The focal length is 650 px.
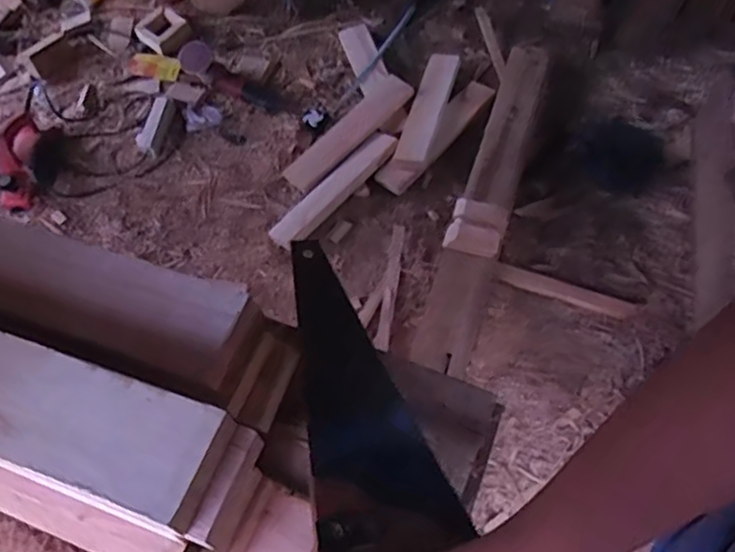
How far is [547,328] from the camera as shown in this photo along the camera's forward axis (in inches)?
56.12

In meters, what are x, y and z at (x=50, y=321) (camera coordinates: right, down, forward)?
(-0.264, 0.038, 0.540)

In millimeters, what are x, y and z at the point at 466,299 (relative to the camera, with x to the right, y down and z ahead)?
(211, 51, 1387)

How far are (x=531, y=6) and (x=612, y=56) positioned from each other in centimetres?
45.1

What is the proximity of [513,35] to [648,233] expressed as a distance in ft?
3.052

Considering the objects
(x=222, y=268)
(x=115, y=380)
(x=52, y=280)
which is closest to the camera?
(x=115, y=380)

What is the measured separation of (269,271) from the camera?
1.554 m

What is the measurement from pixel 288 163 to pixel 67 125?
2.044 feet

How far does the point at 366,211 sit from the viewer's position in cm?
160.4

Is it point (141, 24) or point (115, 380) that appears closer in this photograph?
point (115, 380)

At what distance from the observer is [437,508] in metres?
0.521

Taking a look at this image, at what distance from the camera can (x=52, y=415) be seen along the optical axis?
44.5 cm

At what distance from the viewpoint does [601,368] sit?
137.5 cm

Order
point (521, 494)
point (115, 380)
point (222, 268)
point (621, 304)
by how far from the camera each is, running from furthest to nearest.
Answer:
point (222, 268)
point (621, 304)
point (521, 494)
point (115, 380)

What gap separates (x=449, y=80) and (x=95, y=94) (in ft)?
3.213

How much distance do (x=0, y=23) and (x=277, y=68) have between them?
0.868m

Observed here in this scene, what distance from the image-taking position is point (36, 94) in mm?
1735

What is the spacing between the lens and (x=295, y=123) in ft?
5.703

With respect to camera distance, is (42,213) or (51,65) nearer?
(42,213)

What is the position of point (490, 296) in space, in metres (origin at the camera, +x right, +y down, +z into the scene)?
(0.274, 0.045, 1.450)

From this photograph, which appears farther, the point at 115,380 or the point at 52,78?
the point at 52,78

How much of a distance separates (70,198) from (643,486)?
62.39 inches

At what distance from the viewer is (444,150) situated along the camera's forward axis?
1.592 meters
